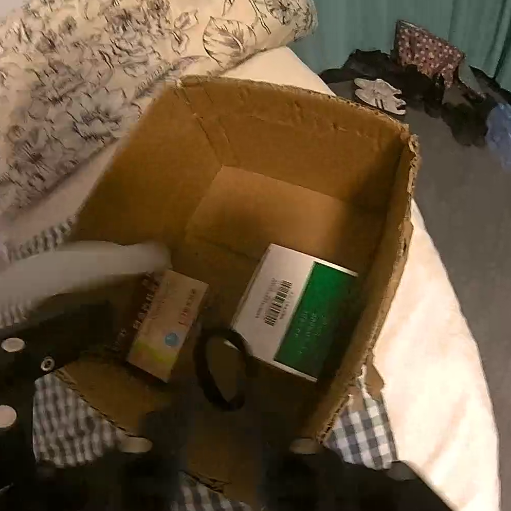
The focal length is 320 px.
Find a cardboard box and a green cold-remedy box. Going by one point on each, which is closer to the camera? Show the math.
Cardboard box: at (230, 168), depth ≈ 33.9 cm
Green cold-remedy box: at (292, 307), depth ≈ 21.2 cm
Comparison: 21.2 < 33.9
Answer: green cold-remedy box
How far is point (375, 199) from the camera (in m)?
0.258
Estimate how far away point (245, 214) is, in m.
0.320
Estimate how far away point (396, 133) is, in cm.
16.7
